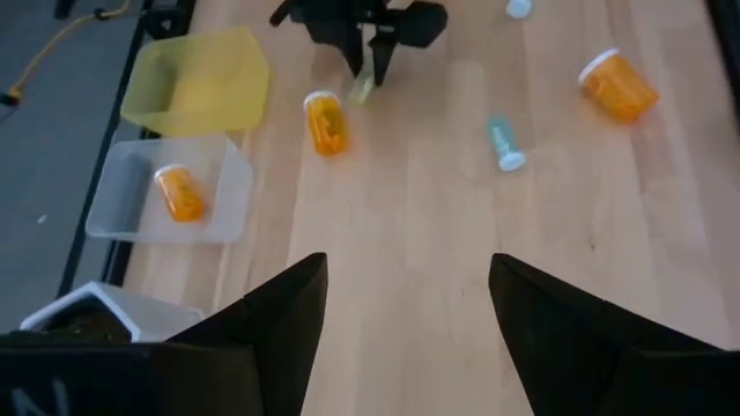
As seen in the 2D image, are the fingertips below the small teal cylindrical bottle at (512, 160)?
Yes.
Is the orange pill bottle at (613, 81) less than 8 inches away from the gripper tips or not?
no
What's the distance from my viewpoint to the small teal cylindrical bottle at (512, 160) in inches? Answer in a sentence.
The depth of the small teal cylindrical bottle at (512, 160) is 15.5 inches.
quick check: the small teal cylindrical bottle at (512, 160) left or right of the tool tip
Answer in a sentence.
With respect to the fingers, the small teal cylindrical bottle at (512, 160) is located on the right.
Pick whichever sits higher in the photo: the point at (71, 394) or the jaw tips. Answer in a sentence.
In the photo, the jaw tips appear higher than the point at (71, 394).
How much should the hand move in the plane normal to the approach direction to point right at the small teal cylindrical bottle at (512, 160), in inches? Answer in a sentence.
Aligning the claw with the small teal cylindrical bottle at (512, 160) in gripper coordinates takes 5.3 inches to the right and 1.1 inches down.
